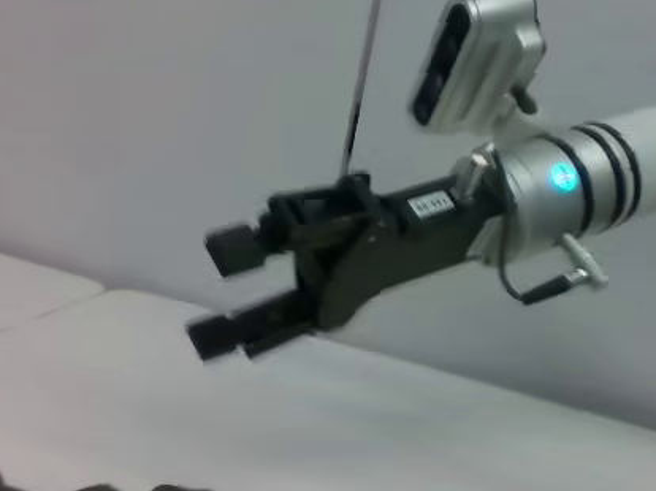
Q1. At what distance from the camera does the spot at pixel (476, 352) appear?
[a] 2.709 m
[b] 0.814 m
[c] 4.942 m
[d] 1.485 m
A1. [b] 0.814 m

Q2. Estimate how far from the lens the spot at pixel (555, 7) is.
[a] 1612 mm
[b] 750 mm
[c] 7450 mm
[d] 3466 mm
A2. [b] 750 mm

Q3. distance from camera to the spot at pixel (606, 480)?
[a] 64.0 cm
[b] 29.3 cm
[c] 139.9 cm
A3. [a] 64.0 cm

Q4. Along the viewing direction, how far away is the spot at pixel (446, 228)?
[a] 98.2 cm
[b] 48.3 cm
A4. [b] 48.3 cm

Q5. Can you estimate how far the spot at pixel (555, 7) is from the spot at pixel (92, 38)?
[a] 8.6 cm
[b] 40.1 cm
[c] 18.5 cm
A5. [b] 40.1 cm

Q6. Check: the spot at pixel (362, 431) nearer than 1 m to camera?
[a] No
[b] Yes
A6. [b] Yes

